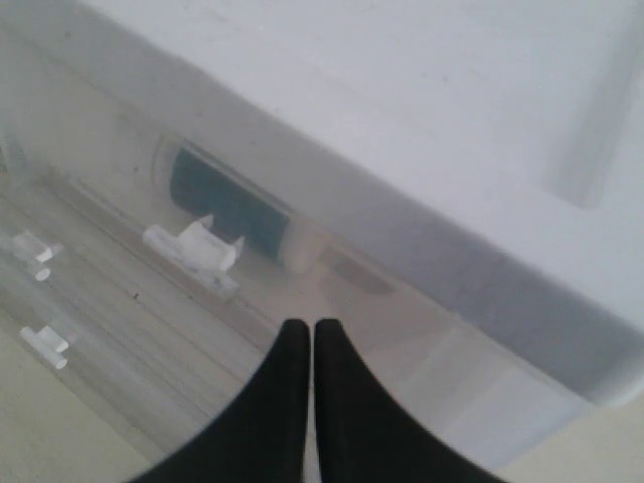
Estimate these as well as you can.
Query: Tell me how far into the scene pixel <248, 67> sits, measured from the camera. [cm]
Result: 9.1
Query: Tell me how far into the scene pixel <347, 120> sits, measured from the camera. [cm]
Result: 8.5
Query: Tell me how far into the scene pixel <357, 155> sits, measured from the camera. [cm]
Result: 8.0
Query: Tell me how far into the scene pixel <203, 87> sits, measured from the camera. [cm]
Result: 9.0
Query: Tell me how far into the scene pixel <408, 461> sits, measured from the camera. [cm]
Result: 6.3
Query: Tell me how far into the scene pixel <461, 217> sits, measured from the camera. [cm]
Result: 7.4
Query: How far is pixel <506, 286> from me, looking through this camera, in cm?
Result: 7.3
